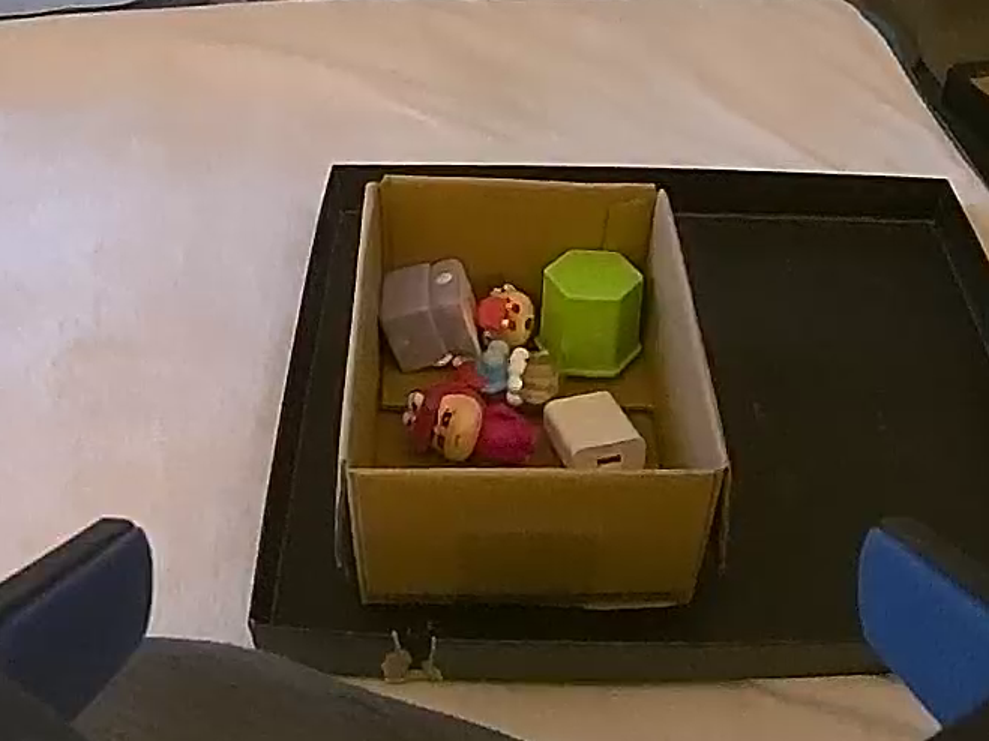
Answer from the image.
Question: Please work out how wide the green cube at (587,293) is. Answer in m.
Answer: ~0.053 m

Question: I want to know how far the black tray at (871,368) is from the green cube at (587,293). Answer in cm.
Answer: ~18.8 cm

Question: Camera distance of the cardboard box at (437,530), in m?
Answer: ~0.448 m

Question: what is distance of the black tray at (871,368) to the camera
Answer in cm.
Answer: ~63.4 cm

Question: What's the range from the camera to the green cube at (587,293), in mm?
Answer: ~574 mm

